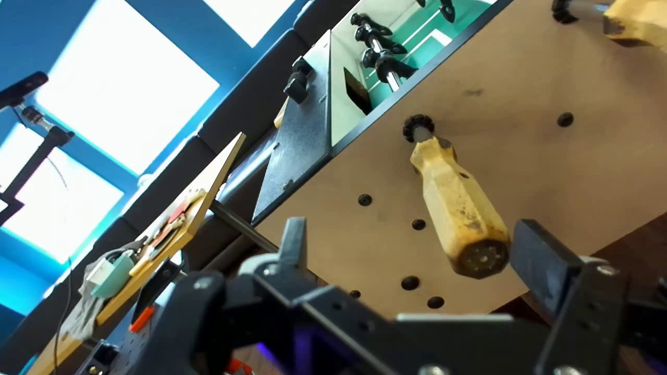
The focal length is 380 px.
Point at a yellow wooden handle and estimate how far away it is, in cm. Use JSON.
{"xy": [471, 229], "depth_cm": 19.8}
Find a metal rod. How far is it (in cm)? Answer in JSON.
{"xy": [232, 219], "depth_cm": 177.4}
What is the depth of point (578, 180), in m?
0.39
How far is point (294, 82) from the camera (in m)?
0.64
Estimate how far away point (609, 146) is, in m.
0.37
